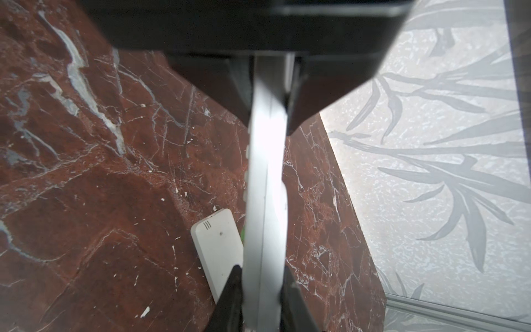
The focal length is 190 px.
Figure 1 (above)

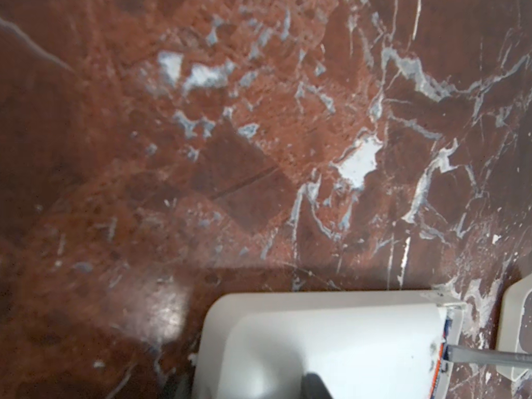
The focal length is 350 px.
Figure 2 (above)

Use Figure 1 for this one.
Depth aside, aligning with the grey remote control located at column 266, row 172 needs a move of 0.1 in right and 2.2 in up.
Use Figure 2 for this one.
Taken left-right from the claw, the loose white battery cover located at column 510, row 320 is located 6.0 in right.
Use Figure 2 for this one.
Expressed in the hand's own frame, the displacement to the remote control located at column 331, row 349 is 1.0 in right, 0.2 in up and 0.4 in forward.
